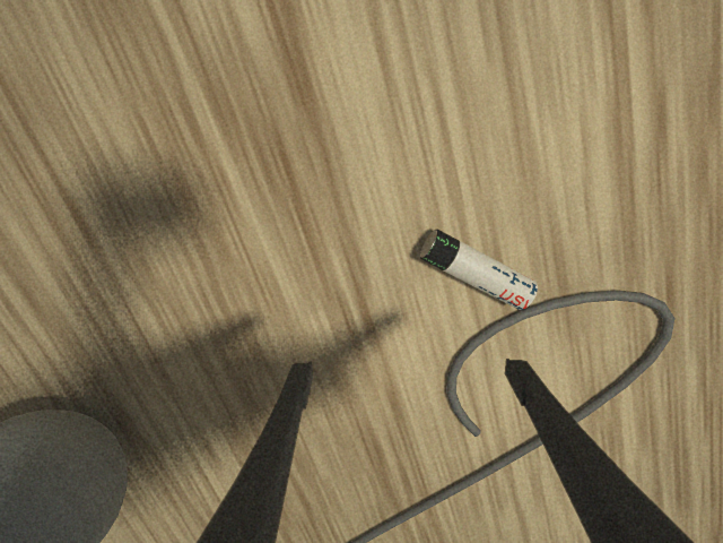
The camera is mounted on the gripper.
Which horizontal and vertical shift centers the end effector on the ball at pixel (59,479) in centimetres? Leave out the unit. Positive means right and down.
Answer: -14, +7
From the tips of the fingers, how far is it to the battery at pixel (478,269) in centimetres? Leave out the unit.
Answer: 7
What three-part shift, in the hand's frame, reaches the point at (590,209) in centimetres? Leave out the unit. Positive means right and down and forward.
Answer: +8, -3, +7
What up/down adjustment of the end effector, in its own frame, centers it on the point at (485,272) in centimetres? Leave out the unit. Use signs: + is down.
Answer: -1
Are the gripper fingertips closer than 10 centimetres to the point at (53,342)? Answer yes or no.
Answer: no
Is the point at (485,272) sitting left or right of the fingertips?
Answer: right
